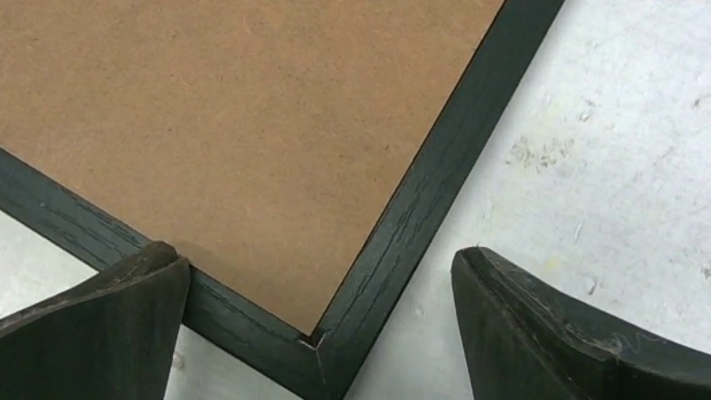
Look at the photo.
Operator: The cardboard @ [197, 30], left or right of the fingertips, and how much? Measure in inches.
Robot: left 1.5 in
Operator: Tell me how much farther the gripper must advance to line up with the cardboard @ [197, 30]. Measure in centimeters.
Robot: roughly 7.0 cm
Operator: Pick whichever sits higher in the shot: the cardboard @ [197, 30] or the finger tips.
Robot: the cardboard @ [197, 30]
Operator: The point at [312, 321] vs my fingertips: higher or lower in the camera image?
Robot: lower
